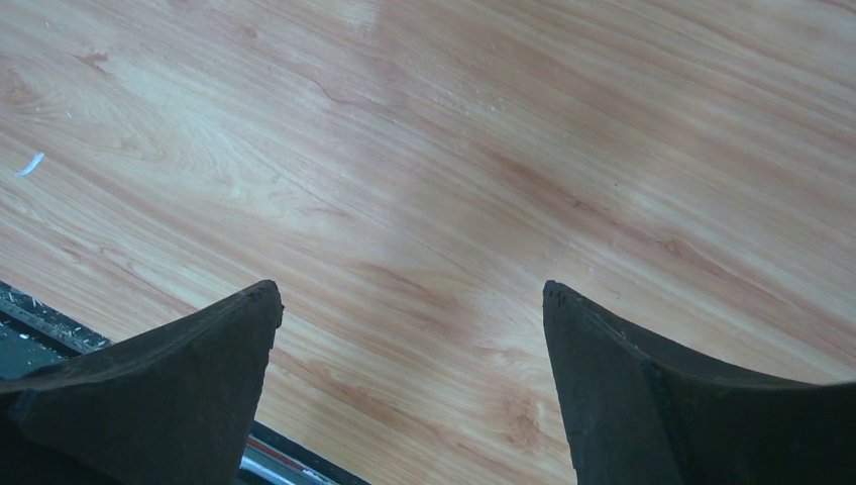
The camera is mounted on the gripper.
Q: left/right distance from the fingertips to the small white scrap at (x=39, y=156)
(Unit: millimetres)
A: left by 264mm
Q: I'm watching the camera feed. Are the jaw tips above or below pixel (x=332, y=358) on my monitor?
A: above
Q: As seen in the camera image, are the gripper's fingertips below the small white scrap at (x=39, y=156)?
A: yes
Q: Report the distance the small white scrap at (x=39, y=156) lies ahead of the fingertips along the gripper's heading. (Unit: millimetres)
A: about 155mm
